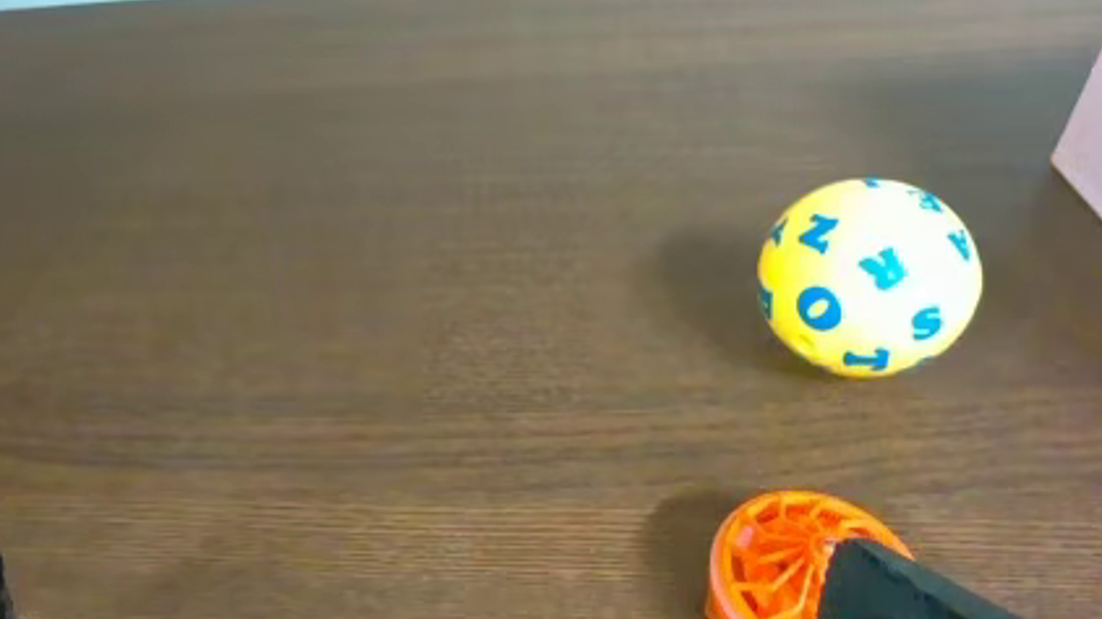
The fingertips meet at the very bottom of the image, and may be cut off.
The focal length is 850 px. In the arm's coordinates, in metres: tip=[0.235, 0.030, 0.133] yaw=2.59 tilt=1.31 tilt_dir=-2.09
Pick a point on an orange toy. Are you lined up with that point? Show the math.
Orange toy: pixel (784, 526)
Going straight down, the gripper lands: below the image
Gap right in the image ~ 0.083 m
Gap up in the image ~ 0.081 m
Image right, in the arm's axes = (cos(yaw), sin(yaw)) = (cos(2.59), sin(2.59)) = (-0.852, 0.524)
Image up, in the arm's axes = (-sin(yaw), cos(yaw)) = (-0.524, -0.852)
Move = gap right * image right + gap up * image up = 0.083 * (-0.852, 0.524) + 0.081 * (-0.524, -0.852) = (-0.113, -0.026) m
Target = tip + move = (0.235, 0.030) + (-0.113, -0.026) = (0.122, 0.004) m
Length of the move = sqrt((-0.113)**2 + (-0.026)**2) = 0.116 m
Lined up (within 0.02 m)? 0.116 >= 0.02, so no
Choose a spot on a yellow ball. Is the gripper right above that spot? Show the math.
Yellow ball: pixel (868, 257)
Going straight down, the gripper lands: below the image
Gap right in the image ~ 0.123 m
Gap up in the image ~ 0.149 m
Image right, in the arm's axes = (cos(yaw), sin(yaw)) = (cos(2.59), sin(2.59)) = (-0.852, 0.524)
Image up, in the arm's axes = (-sin(yaw), cos(yaw)) = (-0.524, -0.852)
Move = gap right * image right + gap up * image up = 0.123 * (-0.852, 0.524) + 0.149 * (-0.524, -0.852) = (-0.183, -0.062) m
Target = tip + move = (0.235, 0.030) + (-0.183, -0.062) = (0.052, -0.032) m
Length of the move = sqrt((-0.183)**2 + (-0.062)**2) = 0.193 m
Lined up (within 0.02 m)? 0.193 >= 0.02, so no
